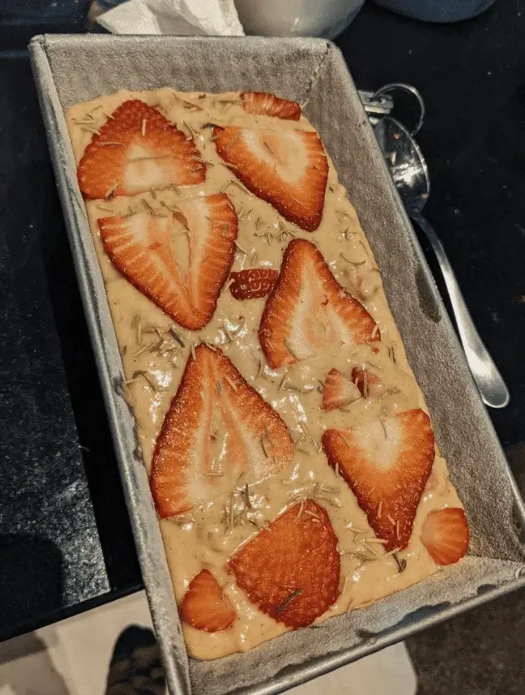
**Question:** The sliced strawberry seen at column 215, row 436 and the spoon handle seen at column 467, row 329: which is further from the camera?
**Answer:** the spoon handle

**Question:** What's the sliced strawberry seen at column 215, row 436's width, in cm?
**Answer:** 4.4 cm

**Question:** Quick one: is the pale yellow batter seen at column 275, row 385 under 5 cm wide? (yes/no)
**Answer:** no

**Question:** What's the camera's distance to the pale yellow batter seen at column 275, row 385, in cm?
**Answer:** 29.5 cm

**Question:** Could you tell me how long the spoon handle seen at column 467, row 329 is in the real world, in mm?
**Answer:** 91 mm

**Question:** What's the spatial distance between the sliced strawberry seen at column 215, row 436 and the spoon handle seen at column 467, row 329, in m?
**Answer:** 0.134 m

